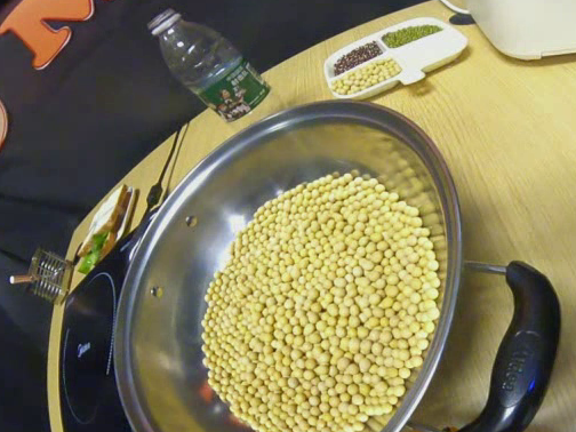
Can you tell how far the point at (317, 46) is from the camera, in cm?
~57.2cm
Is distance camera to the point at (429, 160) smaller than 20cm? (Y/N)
Y
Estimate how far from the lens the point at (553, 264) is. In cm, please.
~15.3cm
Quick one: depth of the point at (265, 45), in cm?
~63.2cm
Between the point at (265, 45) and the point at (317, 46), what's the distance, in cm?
~11.7cm
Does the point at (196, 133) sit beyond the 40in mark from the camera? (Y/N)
N
